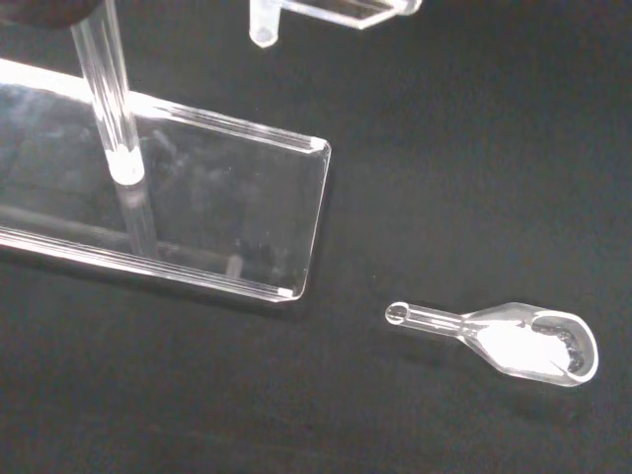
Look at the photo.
| real distance point [502, 231] to point [240, 134] (centimeters) | 15.6 |
| camera range to point [240, 134] (centimeters) | 33.5 |
| straight-line distance point [83, 141] to point [399, 224] (centimeters) | 17.3 |
| point [583, 305] distance from viewpoint (centimeters) | 33.0 |
